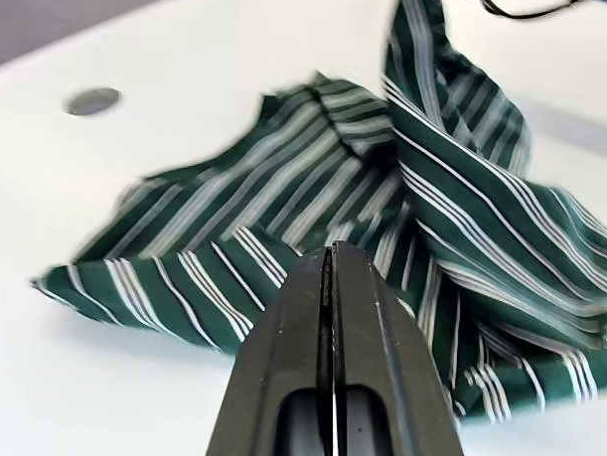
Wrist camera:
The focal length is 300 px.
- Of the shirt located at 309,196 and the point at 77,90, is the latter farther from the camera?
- yes
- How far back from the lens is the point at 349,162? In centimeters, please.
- approximately 26.2 centimeters
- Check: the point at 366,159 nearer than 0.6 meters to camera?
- yes
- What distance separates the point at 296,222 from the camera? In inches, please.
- approximately 8.8 inches
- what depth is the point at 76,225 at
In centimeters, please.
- approximately 23.0 centimeters
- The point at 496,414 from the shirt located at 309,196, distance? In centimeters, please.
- approximately 17.7 centimeters
